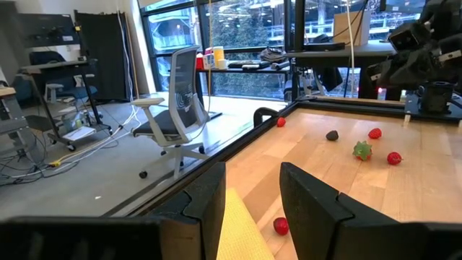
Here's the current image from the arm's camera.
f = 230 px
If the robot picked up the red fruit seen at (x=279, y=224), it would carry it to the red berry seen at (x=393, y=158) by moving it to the right in the frame.
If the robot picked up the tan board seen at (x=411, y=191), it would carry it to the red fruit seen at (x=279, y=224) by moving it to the left in the frame.
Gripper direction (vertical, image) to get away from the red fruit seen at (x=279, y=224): up.
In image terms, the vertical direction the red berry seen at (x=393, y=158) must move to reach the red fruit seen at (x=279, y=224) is down.
